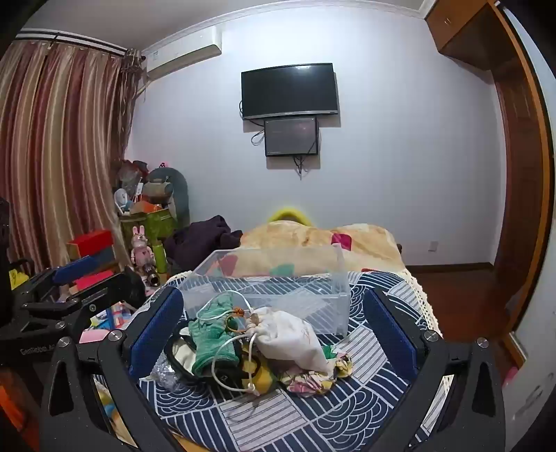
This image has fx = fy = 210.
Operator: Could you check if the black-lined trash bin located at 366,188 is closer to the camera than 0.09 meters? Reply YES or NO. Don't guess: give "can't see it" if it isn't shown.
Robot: can't see it
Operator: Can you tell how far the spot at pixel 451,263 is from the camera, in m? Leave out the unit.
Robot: 1.48
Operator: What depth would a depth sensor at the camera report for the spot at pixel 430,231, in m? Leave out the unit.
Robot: 1.48
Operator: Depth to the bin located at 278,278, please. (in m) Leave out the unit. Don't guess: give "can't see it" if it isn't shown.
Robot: 0.44
